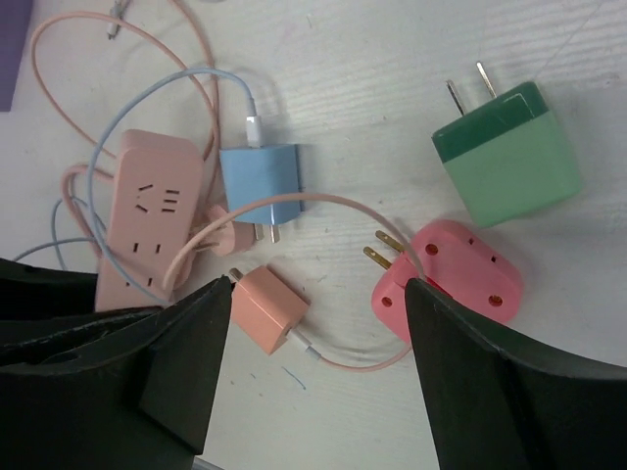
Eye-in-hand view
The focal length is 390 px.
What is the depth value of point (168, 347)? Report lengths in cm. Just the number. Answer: 9.0
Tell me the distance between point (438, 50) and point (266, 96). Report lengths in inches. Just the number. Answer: 3.9
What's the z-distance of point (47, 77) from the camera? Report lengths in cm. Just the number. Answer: 33.5
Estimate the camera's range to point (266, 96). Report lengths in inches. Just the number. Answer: 8.7
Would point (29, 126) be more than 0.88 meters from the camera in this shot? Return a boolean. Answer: false
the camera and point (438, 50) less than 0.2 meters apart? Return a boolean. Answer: true
